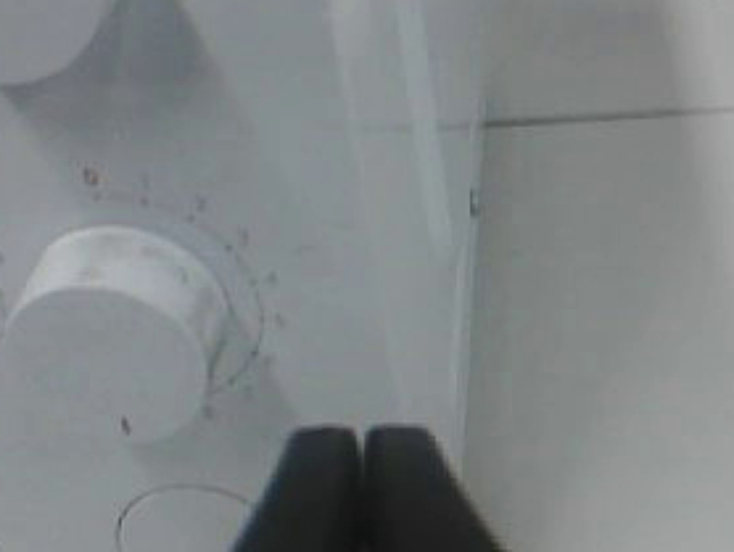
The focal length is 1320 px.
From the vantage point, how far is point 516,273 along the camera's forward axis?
1.357ft

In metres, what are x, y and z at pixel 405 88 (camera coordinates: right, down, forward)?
(0.008, -0.038, 0.267)

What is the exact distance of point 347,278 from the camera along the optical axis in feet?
0.75

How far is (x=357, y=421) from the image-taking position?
249 mm

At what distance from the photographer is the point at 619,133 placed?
0.48 m

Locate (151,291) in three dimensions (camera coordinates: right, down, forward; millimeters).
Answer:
(-36, 3, 218)

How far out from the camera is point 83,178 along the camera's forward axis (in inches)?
8.57

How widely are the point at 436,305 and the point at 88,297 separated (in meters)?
0.10

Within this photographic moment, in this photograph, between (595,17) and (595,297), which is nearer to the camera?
(595,297)

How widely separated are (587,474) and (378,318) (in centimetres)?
12.6

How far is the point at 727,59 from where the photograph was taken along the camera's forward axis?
0.51 m

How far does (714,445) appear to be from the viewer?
34.6 cm

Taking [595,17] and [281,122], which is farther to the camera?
[595,17]

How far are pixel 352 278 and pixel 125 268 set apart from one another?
3.9 cm

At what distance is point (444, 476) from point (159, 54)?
114 millimetres

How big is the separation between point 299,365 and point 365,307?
1.8 centimetres

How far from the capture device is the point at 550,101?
0.50 meters

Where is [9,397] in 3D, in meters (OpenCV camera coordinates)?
(-0.067, 0.023, 0.249)

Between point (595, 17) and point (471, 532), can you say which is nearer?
point (471, 532)

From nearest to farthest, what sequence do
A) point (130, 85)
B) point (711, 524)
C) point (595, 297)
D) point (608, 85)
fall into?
1. point (130, 85)
2. point (711, 524)
3. point (595, 297)
4. point (608, 85)

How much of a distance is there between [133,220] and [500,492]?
0.15 metres

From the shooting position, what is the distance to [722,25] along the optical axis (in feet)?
1.76

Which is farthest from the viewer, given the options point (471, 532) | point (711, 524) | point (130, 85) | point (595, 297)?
point (595, 297)
